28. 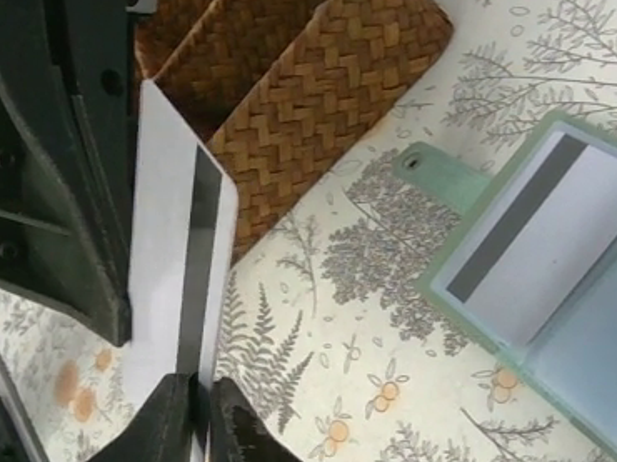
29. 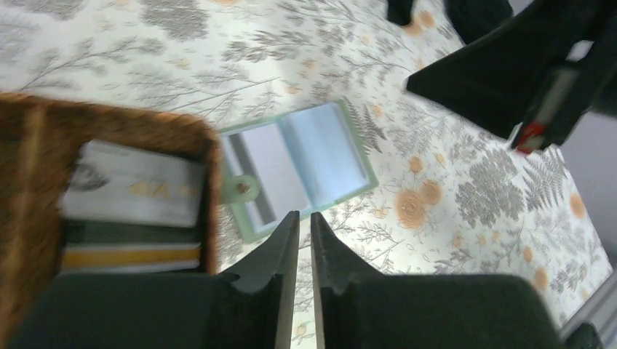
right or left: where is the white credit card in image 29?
Left
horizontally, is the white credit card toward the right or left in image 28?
Right
